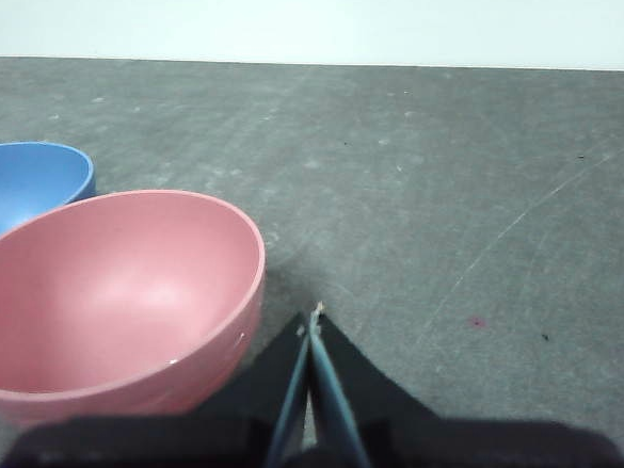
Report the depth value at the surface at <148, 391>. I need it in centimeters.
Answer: The depth is 16.6 centimeters.
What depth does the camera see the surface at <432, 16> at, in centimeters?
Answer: About 68.9 centimeters from the camera.
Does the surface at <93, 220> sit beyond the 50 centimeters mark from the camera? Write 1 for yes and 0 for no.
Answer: 0
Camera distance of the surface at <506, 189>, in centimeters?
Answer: 41.3 centimeters.
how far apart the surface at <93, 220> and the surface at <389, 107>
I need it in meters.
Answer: My estimate is 0.411 meters.
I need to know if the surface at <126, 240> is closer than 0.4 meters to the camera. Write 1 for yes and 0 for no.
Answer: 1
